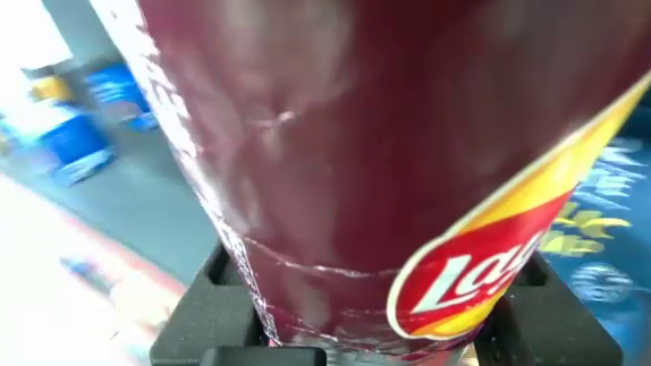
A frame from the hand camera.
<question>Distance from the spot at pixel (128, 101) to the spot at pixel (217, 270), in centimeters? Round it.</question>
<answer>62 centimeters.</answer>
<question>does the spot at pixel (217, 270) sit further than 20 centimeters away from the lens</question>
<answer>No.</answer>
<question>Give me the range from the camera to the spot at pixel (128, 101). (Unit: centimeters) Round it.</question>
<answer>61 centimeters.</answer>
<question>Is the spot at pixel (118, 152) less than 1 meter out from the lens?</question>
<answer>Yes.</answer>
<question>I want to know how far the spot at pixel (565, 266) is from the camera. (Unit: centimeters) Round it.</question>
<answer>27 centimeters.</answer>
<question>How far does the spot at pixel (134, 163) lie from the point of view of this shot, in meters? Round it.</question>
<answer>0.62 meters.</answer>
